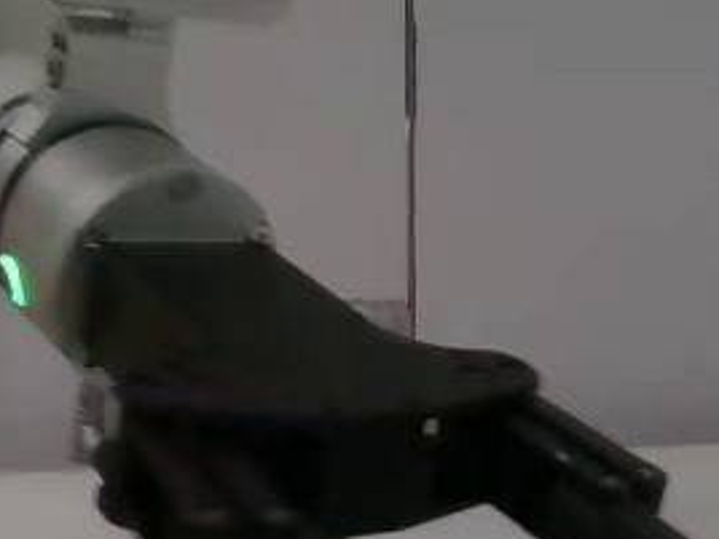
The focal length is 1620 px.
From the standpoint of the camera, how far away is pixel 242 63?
0.787 meters

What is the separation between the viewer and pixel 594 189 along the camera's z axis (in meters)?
0.813

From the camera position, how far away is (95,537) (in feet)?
2.334

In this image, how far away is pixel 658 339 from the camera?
0.835 m

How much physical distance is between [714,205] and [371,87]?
0.605 feet

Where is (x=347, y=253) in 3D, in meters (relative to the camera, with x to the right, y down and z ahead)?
(-0.006, -0.008, 0.817)

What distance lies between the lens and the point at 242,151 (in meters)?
0.800

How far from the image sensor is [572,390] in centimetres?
84.2

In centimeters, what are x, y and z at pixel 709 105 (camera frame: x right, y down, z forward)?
(17.4, -8.1, 80.3)

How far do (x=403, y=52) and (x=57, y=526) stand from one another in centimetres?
27.5

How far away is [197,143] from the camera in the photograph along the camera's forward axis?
0.797 m

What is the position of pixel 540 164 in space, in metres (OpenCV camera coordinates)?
(0.091, -0.052, 0.808)

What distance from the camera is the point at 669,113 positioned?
2.634 feet

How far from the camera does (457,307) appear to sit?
827 mm
